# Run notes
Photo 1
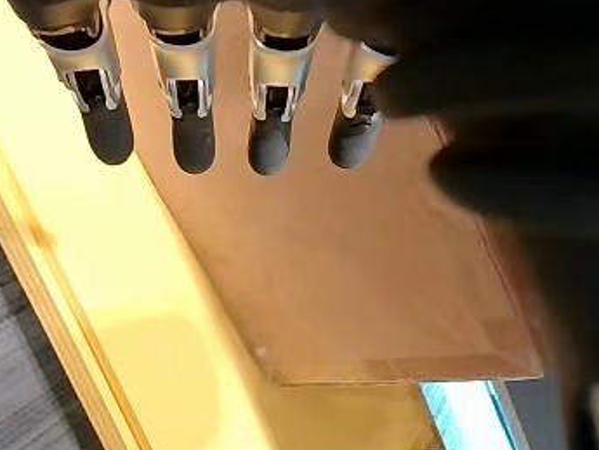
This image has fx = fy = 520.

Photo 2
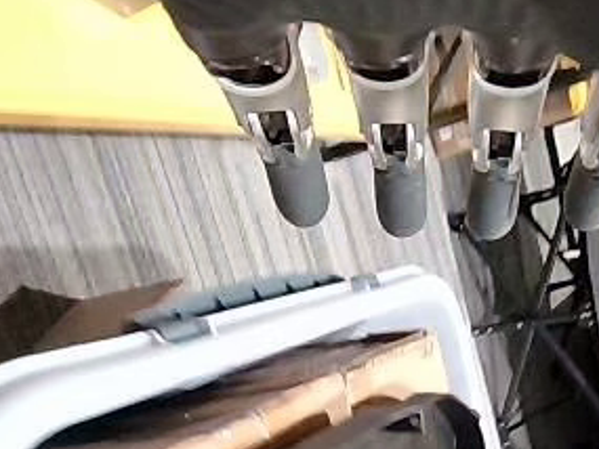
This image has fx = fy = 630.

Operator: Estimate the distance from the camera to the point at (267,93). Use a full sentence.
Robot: The point at (267,93) lies at roughly 13 centimetres from the camera.
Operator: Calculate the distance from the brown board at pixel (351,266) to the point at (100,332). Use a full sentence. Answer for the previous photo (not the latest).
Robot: The straight-line distance between the brown board at pixel (351,266) and the point at (100,332) is 22 centimetres.
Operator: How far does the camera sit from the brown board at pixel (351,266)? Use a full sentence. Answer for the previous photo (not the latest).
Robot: The brown board at pixel (351,266) has a depth from the camera of 43 centimetres.
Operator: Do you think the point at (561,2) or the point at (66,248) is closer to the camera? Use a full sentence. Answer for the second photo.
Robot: Looking at the point at (561,2) and the point at (66,248), the camera sits closer to the point at (561,2).
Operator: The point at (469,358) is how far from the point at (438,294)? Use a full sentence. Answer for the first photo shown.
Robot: The direct distance between the point at (438,294) and the point at (469,358) works out to 6 centimetres.
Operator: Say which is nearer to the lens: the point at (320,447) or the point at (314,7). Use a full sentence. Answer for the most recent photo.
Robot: Between the point at (320,447) and the point at (314,7), the one more in the foreground is the point at (314,7).
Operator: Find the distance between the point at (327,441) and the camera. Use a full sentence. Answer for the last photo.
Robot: The distance from the camera to the point at (327,441) is 30 centimetres.
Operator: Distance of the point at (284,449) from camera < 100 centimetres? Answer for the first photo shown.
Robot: yes
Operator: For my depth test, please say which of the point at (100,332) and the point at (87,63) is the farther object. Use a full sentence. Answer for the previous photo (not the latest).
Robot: For the point at (100,332) versus the point at (87,63), the deeper object is the point at (100,332).
